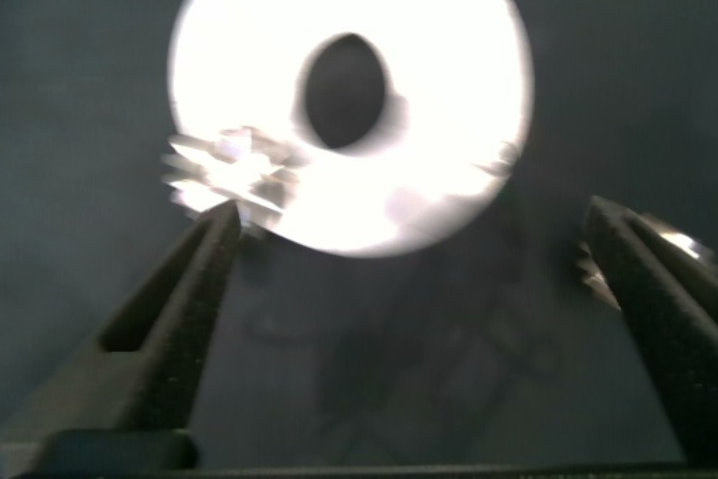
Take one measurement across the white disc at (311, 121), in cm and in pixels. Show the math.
Physical span ~ 15.0 cm
Edges: (175, 121), (527, 121)
Span in pixels = 527 - 175 = 352 px
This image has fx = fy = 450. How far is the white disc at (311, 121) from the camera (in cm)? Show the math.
Distance from the camera = focal length * physical span / span in pixels = 450 * 15.0 / 352 = 19.2 cm
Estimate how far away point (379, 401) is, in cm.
22.4
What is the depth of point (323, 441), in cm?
23.1
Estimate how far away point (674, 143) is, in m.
0.191
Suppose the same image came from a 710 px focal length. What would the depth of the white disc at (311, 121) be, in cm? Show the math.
Distance from the camera = focal length * physical span / span in pixels = 710 * 15.0 / 352 = 30.3 cm
